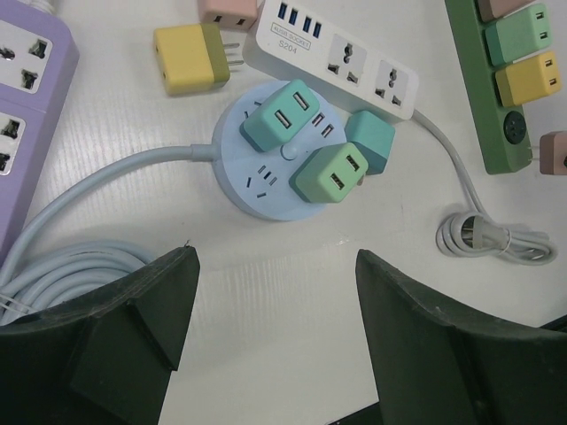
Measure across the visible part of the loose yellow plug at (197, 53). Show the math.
Actual span ~ 4.3 cm
Endpoints: (194, 25), (203, 90)
Span in pixels = sqrt((203 - 194)**2 + (90 - 25)**2) = 66 px
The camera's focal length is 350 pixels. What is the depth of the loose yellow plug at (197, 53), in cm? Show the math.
Depth = focal length * actual span / span in pixels = 350 * 4.3 / 66 = 22.8 cm
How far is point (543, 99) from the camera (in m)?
0.444
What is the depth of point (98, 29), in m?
0.235
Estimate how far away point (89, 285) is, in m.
0.208
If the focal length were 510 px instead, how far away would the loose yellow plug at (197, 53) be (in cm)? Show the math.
Depth = focal length * actual span / span in pixels = 510 * 4.3 / 66 = 33.2 cm
